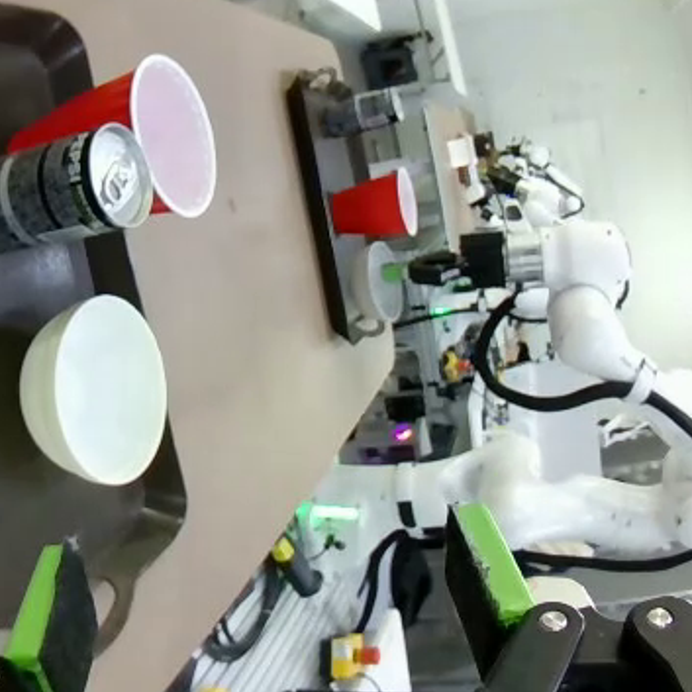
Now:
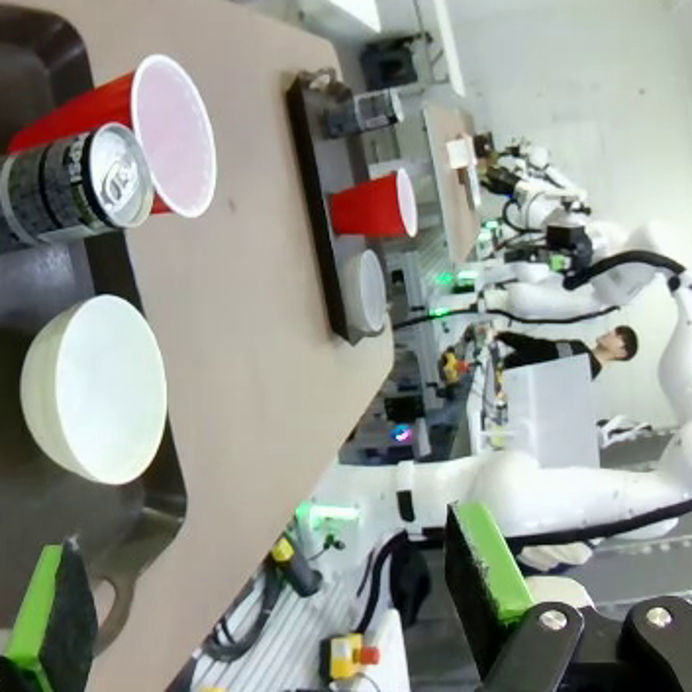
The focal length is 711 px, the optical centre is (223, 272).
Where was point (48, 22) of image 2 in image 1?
[47, 21]
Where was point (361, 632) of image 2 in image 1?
[361, 632]
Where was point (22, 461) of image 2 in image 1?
[21, 462]
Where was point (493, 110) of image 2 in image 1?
[493, 110]
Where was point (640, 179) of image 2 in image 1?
[640, 178]
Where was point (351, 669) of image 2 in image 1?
[352, 669]
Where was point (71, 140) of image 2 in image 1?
[70, 140]
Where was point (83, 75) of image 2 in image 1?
[82, 74]
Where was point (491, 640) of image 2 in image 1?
on the gripper
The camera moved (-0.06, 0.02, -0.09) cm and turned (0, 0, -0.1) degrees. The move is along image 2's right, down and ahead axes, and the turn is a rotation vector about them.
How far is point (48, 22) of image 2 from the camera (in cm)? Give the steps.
Match in image 1: (47, 21)
Lens distortion: too large to triangulate
Depth: about 45.6 cm
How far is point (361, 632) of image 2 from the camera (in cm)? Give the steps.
Match in image 1: (361, 632)
Lens distortion: too large to triangulate
Depth: about 123.9 cm
